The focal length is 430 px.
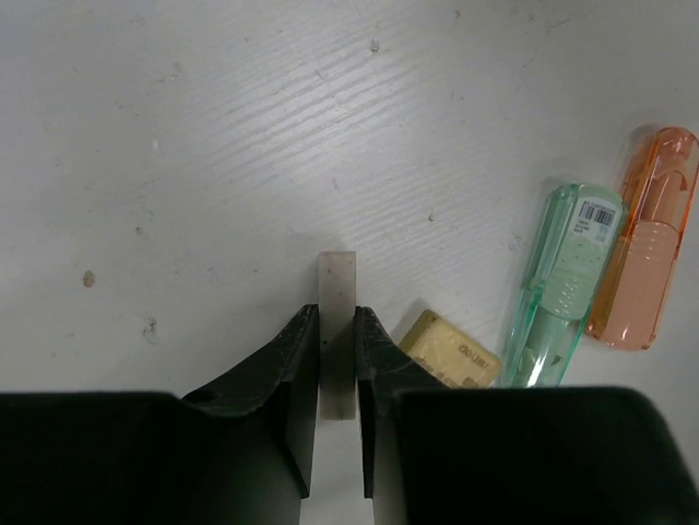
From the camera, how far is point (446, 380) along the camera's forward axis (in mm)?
153

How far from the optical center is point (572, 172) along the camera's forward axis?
0.163 m

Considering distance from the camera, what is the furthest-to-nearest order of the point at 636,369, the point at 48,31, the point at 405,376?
the point at 636,369
the point at 48,31
the point at 405,376

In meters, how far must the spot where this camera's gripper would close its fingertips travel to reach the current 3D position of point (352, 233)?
0.030

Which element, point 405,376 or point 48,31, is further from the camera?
point 48,31

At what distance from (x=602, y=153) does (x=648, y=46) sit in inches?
1.70

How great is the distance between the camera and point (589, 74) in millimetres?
160

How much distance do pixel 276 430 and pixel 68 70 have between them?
0.144 m

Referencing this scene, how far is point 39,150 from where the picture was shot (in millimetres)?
143

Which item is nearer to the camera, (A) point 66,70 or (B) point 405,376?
(B) point 405,376

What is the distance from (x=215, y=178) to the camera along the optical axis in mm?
150

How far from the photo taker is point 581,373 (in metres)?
0.172

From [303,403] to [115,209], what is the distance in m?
0.102

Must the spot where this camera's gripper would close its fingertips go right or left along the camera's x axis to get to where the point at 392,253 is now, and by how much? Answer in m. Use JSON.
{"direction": "right", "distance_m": 0.021}

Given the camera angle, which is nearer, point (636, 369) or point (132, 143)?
point (132, 143)

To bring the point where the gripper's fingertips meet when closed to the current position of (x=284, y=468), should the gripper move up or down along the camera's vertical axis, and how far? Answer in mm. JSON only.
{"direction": "down", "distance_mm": 18}

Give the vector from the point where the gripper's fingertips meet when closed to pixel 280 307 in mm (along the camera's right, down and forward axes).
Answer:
(-21, -2, 7)

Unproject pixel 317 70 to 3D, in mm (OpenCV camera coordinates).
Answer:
(-12, -70, 149)

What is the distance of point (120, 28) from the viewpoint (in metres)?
0.142

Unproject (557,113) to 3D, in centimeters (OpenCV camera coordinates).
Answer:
(7.7, -5.9, 16.0)

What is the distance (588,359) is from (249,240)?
142 millimetres

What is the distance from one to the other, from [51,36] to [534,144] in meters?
0.172

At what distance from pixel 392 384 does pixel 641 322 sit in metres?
0.128

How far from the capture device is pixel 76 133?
0.471ft

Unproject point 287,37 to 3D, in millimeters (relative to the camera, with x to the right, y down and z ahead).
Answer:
(-23, -80, 147)

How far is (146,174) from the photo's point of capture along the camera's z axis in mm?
147

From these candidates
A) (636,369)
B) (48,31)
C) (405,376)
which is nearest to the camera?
(405,376)
